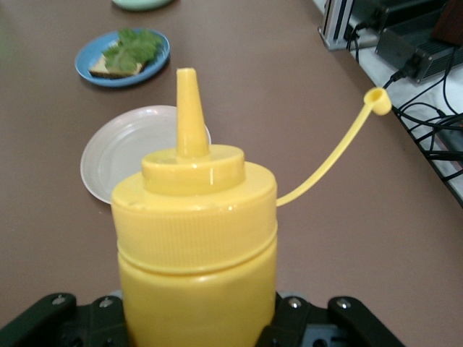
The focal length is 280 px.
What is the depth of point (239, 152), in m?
0.095
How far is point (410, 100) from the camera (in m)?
0.479
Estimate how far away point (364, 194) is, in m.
0.384
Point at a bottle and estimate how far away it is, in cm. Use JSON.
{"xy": [195, 216], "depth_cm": 7.1}
